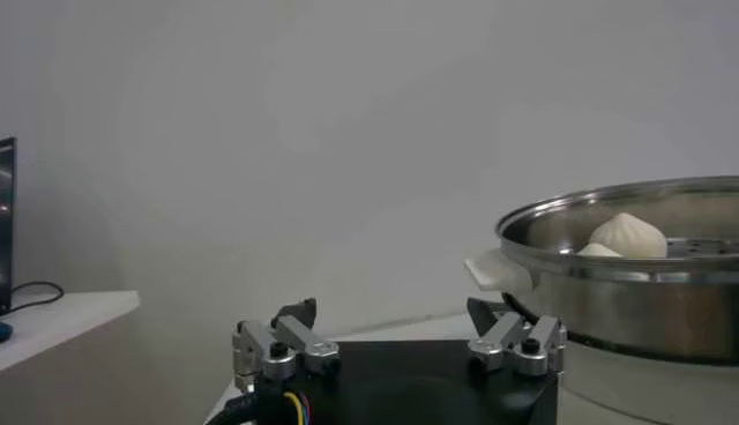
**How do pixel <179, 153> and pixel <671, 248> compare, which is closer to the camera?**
pixel <671, 248>

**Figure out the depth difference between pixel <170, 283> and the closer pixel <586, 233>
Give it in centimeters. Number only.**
26.2

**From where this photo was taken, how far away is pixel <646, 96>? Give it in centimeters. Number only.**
64.5

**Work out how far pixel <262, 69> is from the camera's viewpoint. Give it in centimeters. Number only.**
65.9

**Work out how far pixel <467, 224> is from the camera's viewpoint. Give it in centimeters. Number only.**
69.9

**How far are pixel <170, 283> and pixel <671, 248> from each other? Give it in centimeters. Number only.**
81.2

